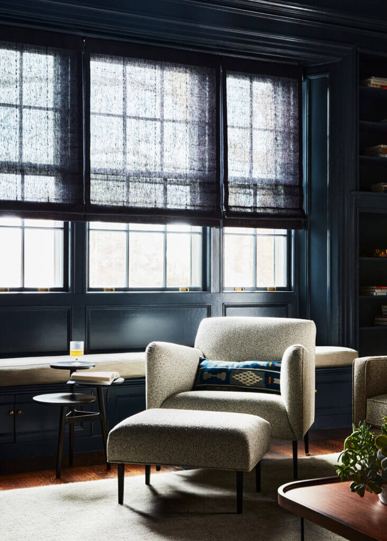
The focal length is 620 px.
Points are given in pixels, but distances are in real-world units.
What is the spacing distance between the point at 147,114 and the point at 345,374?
8.00 feet

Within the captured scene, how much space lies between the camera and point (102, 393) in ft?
13.0

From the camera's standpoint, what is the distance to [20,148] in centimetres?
416

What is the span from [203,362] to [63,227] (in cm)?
147

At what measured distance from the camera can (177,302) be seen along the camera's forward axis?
15.4ft

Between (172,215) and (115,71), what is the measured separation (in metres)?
1.11

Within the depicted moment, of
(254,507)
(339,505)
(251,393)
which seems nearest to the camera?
(339,505)

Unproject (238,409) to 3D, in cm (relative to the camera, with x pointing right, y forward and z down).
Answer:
(24, 333, 74)

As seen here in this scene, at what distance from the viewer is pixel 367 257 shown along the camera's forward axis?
16.4ft

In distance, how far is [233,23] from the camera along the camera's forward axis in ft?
15.3

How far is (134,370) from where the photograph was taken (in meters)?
4.09

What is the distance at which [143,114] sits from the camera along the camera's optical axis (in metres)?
4.54

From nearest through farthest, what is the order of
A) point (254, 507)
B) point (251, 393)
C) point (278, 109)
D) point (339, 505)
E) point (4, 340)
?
point (339, 505)
point (254, 507)
point (251, 393)
point (4, 340)
point (278, 109)

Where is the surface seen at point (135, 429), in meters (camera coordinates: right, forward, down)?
(-0.26, 2.84, 0.73)

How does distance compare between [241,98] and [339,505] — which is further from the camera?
[241,98]

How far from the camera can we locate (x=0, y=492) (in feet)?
10.2

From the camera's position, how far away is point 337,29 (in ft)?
16.2

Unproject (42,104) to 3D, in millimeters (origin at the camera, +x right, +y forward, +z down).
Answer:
(-1027, 4234, -1127)

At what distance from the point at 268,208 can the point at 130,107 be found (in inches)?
52.3

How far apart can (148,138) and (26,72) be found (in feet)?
3.11

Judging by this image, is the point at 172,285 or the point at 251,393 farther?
the point at 172,285

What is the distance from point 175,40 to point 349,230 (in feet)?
6.45

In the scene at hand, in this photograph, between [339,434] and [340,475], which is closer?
[340,475]
